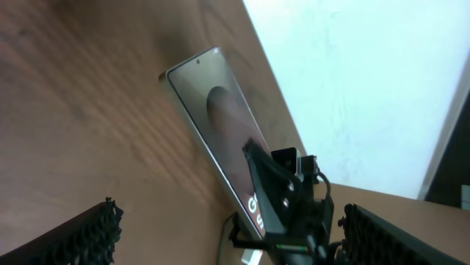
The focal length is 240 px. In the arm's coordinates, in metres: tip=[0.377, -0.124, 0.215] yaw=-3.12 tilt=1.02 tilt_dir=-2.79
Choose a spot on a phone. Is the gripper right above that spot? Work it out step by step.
Phone: pixel (200, 80)
Spot straight below the gripper: (29, 144)
Offset right in the image ≈ 0.073 m
Offset up in the image ≈ 0.057 m
Image right, in the arm's axes = (cos(yaw), sin(yaw)) = (cos(-3.12), sin(-3.12)) = (-1.000, -0.022)
Image up, in the arm's axes = (-sin(yaw), cos(yaw)) = (0.022, -1.000)
Move = offset right * image right + offset up * image up = 0.073 * (-1.000, -0.022) + 0.057 * (0.022, -1.000) = (-0.072, -0.059) m
Goal = tip + move = (0.377, -0.124) + (-0.072, -0.059) = (0.305, -0.183) m
Distance to move = sqrt((-0.072)^2 + (-0.059)^2) = 0.093 m
Lined up (within 0.02 m)? 0.093 >= 0.02, so no
